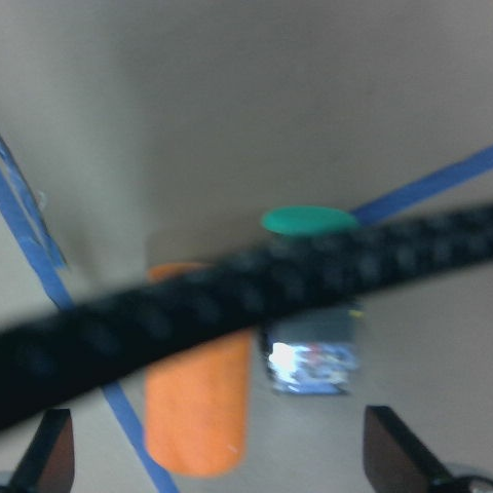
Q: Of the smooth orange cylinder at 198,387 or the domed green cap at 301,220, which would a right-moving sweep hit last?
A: the domed green cap
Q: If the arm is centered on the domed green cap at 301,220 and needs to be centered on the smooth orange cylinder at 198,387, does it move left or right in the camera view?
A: left
